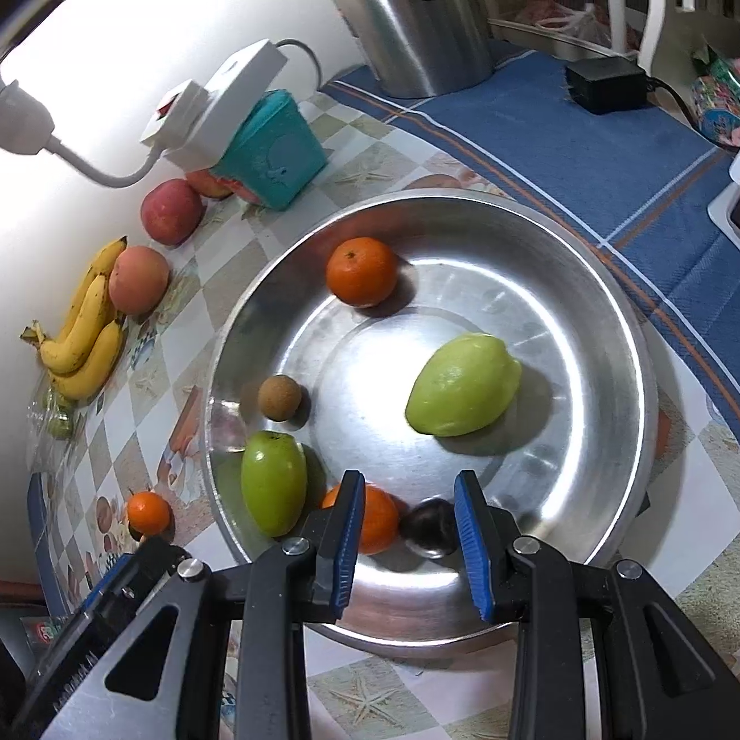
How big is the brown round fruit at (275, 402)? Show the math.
Actual span ≈ 2.6 cm
Edges: (267, 417), (290, 377)
Span in the image = √((290 - 267)² + (417 - 377)²) = 46 px
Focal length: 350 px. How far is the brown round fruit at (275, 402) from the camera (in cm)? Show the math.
Depth = focal length · actual span / span in the image = 350 · 2.6 / 46 = 19.8 cm
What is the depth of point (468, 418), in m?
0.141
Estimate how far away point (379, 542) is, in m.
0.144
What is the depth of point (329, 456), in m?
0.189
